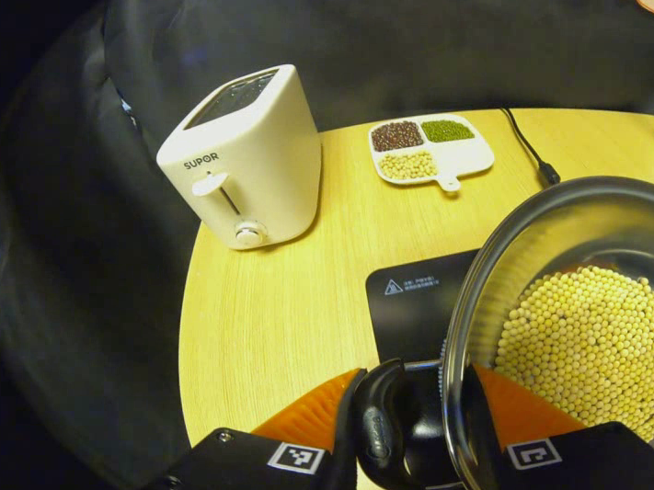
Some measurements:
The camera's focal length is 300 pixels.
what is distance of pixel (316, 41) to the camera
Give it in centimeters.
Maybe 33.2cm.
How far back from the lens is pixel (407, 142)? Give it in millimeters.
The camera is 379mm from pixel (407, 142).
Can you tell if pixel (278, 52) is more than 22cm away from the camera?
Yes
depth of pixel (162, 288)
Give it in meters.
Approximately 0.551m.
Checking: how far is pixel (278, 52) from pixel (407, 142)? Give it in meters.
0.258m
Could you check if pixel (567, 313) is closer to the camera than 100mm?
No
